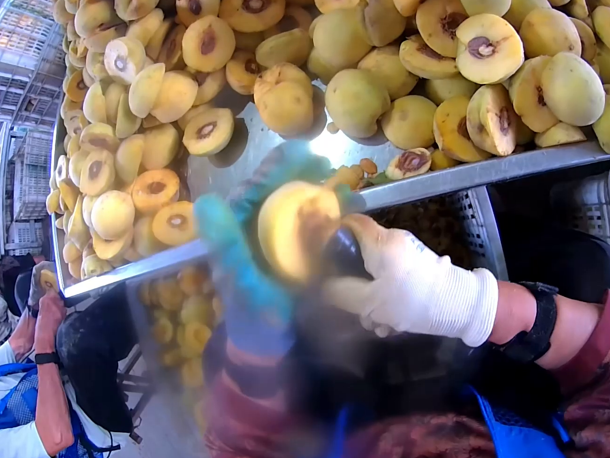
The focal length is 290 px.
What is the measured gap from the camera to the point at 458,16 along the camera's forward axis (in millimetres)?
179

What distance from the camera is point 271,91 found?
27.9 centimetres

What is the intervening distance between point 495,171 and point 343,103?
15.2cm

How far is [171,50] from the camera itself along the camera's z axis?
1.000 ft

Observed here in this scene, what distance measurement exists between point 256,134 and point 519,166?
0.947ft

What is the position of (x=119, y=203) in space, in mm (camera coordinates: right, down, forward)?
(-235, -35, 309)

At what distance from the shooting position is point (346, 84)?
0.25 meters

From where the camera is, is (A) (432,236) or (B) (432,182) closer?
(B) (432,182)

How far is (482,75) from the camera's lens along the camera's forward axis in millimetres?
180

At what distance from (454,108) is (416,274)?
16.6 centimetres

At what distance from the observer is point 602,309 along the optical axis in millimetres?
130

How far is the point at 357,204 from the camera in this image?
0.25 m

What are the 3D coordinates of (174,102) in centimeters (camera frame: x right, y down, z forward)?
(-15.8, -15.2, 29.7)

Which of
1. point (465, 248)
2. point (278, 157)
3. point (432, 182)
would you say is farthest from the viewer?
point (465, 248)

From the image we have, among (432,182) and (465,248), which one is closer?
(432,182)

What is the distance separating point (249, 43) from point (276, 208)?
25.6cm

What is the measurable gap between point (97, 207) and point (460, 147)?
1.358ft

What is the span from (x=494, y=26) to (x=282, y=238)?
0.787ft

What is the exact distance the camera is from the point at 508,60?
0.506 feet

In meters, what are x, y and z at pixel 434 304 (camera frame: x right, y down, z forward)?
(0.080, 0.046, 0.162)

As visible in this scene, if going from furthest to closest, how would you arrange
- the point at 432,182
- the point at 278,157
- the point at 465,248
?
the point at 465,248, the point at 432,182, the point at 278,157

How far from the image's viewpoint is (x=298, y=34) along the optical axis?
26.7cm
